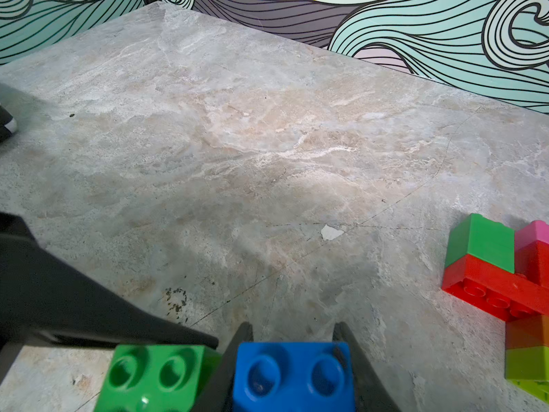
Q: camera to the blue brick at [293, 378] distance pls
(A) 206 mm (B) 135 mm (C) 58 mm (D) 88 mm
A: C
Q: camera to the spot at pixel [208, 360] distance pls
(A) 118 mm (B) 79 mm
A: B
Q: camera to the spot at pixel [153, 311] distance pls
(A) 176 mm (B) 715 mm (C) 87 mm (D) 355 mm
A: A
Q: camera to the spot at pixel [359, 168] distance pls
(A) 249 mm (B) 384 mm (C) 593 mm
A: A
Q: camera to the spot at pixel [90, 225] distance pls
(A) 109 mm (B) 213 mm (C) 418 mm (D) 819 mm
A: B
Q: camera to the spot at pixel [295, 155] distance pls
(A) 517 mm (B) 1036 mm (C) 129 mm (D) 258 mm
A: D
